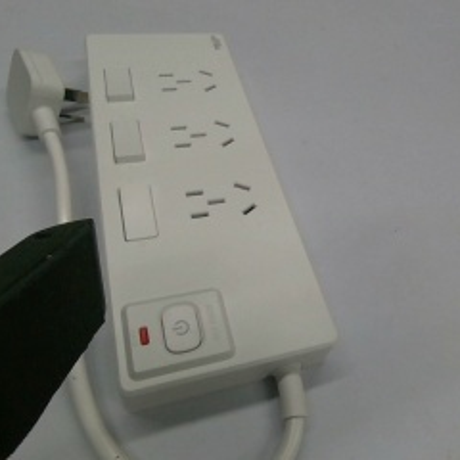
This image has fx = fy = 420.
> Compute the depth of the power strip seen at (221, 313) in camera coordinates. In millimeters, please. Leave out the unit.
162
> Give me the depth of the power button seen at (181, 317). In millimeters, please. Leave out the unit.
157
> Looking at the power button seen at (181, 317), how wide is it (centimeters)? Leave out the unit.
1.3
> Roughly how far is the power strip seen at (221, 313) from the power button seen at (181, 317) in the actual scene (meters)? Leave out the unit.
0.015
